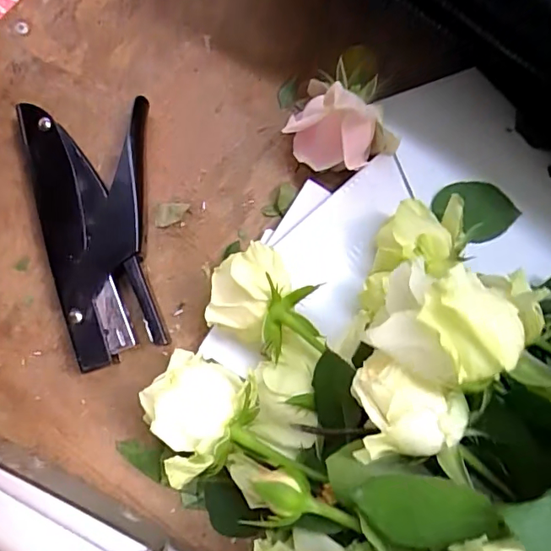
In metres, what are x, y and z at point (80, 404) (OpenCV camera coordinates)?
(-0.111, 0.074, 0.295)

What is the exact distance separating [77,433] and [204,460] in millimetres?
91

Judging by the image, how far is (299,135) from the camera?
0.991 ft

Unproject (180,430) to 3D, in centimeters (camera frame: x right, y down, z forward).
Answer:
(-4.6, 7.4, 24.8)

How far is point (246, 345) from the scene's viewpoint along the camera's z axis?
0.289 m

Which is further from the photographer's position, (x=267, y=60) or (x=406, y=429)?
(x=267, y=60)

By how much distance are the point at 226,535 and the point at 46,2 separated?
1.114ft

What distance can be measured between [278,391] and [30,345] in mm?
147

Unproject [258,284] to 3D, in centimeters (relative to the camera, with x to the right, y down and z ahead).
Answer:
(-0.8, 0.5, 25.3)

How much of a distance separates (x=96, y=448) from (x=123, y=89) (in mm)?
212

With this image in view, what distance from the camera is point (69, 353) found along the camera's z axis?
297 millimetres

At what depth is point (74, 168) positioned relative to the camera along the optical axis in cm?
29.0

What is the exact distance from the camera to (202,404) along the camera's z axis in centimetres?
25.2

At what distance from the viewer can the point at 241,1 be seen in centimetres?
31.6

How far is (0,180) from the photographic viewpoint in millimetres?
308

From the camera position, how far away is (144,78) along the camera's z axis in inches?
12.45

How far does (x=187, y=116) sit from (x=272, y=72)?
0.059 m

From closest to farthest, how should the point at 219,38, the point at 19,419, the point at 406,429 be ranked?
the point at 406,429, the point at 19,419, the point at 219,38

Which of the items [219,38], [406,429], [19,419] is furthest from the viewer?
[219,38]

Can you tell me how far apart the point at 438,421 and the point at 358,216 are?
14.1 centimetres

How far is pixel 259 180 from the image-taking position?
0.318 metres

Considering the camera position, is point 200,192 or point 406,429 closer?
point 406,429

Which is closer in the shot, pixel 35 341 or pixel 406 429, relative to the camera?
pixel 406 429
